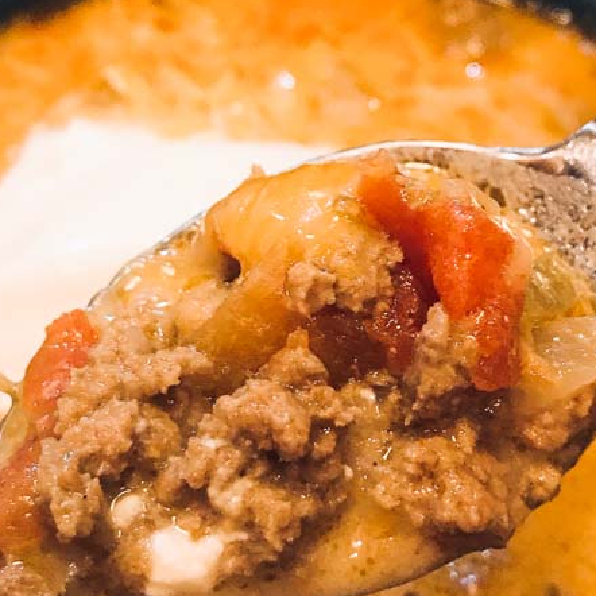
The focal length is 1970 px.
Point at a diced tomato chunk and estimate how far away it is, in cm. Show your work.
Position in the image: (459, 267)
Edge pixels: (390, 170), (519, 368)
Span in pixels = √((519 − 390)² + (368 − 170)²) = 236 px
True span ≈ 1.8 cm
Distance = focal length × true span ÷ span in pixels = 1970 × 1.8 ÷ 236 = 15.0 cm
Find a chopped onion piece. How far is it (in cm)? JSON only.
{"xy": [580, 351], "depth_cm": 15.7}
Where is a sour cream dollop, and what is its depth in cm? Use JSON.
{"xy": [81, 224], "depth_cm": 20.6}
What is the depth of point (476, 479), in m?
0.152
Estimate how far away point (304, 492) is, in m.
0.152
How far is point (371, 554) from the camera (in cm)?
15.5
